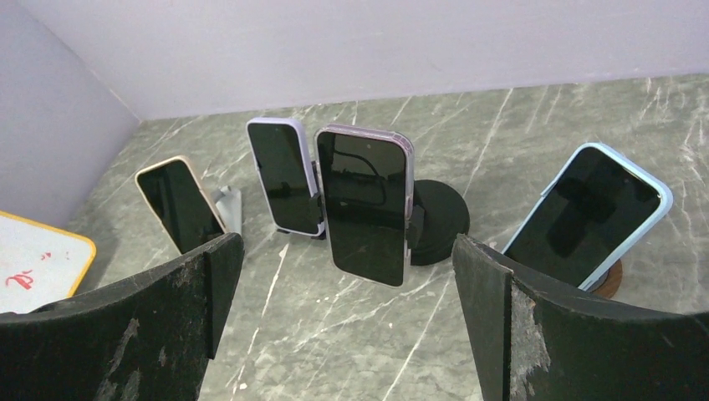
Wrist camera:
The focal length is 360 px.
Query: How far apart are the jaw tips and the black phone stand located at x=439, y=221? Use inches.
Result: ~11.3 in
